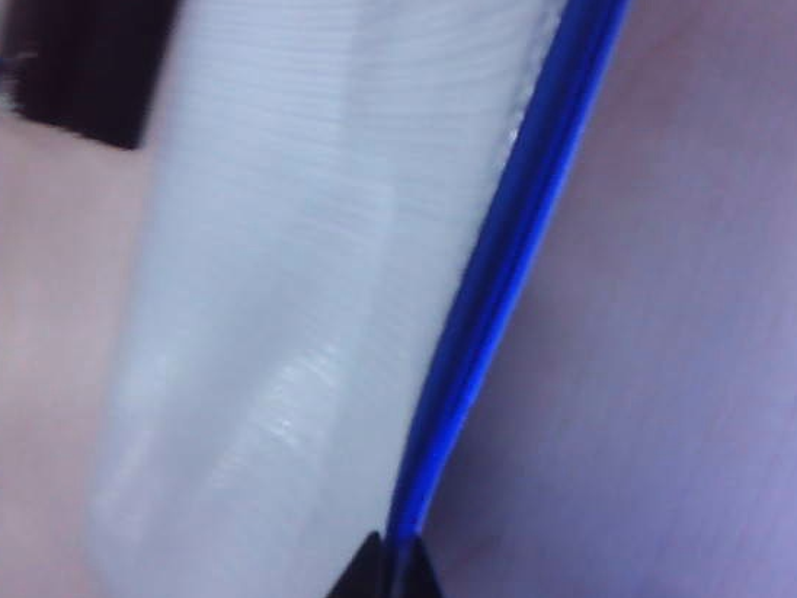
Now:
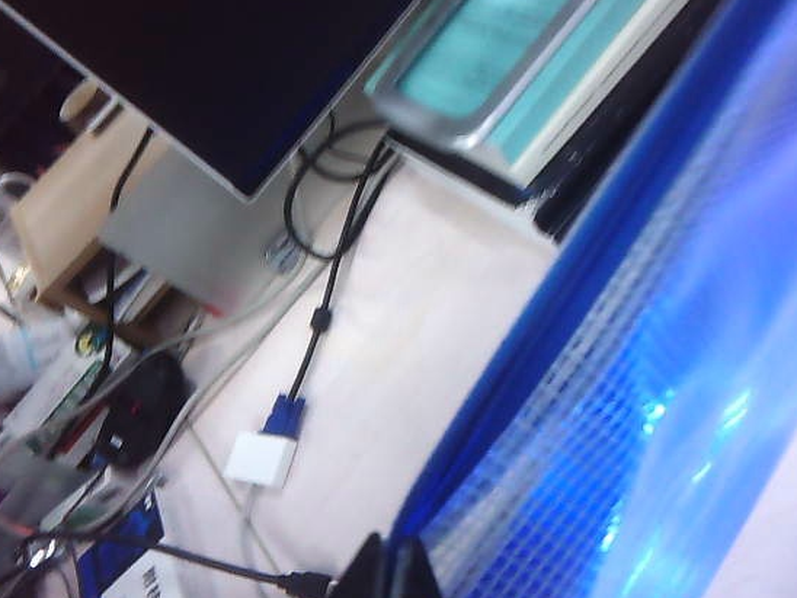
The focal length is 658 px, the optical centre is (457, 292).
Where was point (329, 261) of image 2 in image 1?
out of view
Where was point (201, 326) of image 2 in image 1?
out of view
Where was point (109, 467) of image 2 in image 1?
out of view
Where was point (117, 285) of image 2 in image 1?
out of view
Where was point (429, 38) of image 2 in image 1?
out of view
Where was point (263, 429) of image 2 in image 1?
out of view
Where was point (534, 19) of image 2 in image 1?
out of view
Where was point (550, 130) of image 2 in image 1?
out of view
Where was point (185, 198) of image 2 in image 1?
out of view
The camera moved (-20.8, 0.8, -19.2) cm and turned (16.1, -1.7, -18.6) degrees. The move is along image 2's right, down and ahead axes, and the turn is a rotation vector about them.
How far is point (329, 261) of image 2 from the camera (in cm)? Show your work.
In image 1: out of view, so can't triangulate
Estimated depth ≈ 64.1 cm
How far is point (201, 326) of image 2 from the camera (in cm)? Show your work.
In image 1: out of view, so can't triangulate
Estimated depth ≈ 69.0 cm
